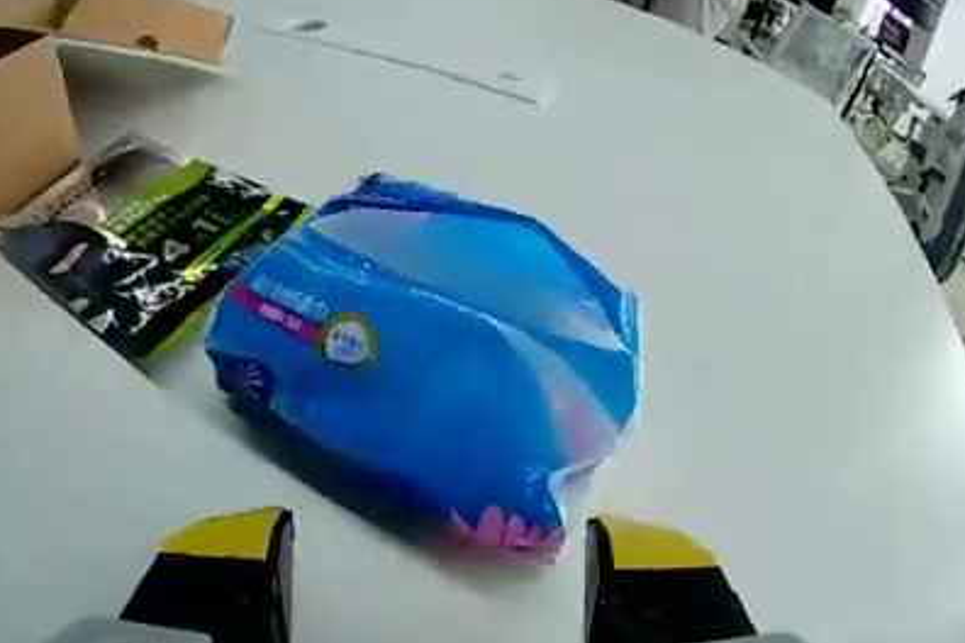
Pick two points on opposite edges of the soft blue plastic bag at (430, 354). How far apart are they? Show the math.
Physical size ~ 9.3 cm
Edges: (361, 474), (513, 213)
Size in the image = sqrt((513 - 361)**2 + (474 - 213)**2) = 302 px
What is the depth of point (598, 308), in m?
0.150
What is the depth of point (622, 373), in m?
0.139
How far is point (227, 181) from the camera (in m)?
0.269
